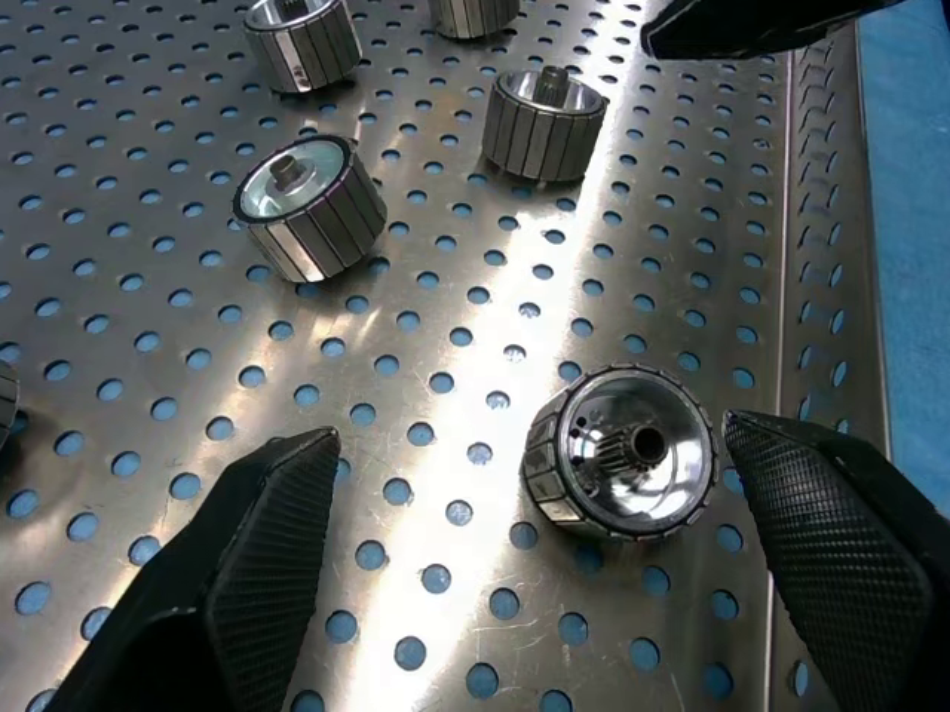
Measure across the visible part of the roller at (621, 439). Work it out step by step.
True size ≈ 3.2 cm
Edges: (609, 534), (631, 366)
Apparent size = sqrt((631 - 609)^2 + (534 - 366)^2) = 169 px
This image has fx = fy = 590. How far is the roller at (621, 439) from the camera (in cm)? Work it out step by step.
Depth = focal length * true size / apparent size = 590 * 3.2 / 169 = 11.2 cm
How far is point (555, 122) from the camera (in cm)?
16.5
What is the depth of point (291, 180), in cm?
14.4
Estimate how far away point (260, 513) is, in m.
0.071
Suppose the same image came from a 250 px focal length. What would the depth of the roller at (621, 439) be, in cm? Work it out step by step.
Depth = focal length * true size / apparent size = 250 * 3.2 / 169 = 4.7 cm
